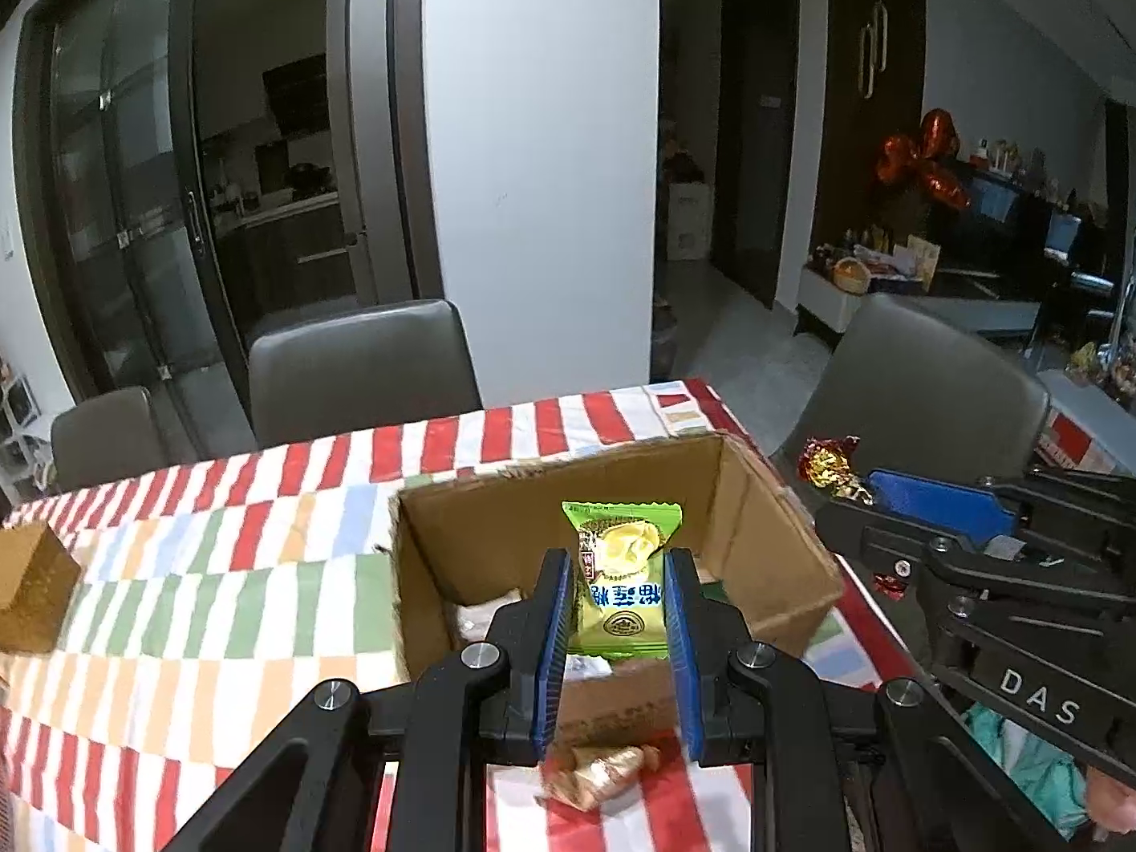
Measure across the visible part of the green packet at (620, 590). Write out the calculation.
Actual span: about 3.8 cm
Endpoints: (619, 659), (622, 504)
Span in pixels = sqrt((622 - 619)^2 + (659 - 504)^2) = 155 px
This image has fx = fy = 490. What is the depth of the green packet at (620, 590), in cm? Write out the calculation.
Depth = focal length * actual span / span in pixels = 490 * 3.8 / 155 = 12.0 cm
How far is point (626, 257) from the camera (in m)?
1.33
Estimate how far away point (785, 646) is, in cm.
25.2
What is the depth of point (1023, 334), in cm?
248.2
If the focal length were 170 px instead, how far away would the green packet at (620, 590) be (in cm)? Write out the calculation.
Depth = focal length * actual span / span in pixels = 170 * 3.8 / 155 = 4.2 cm
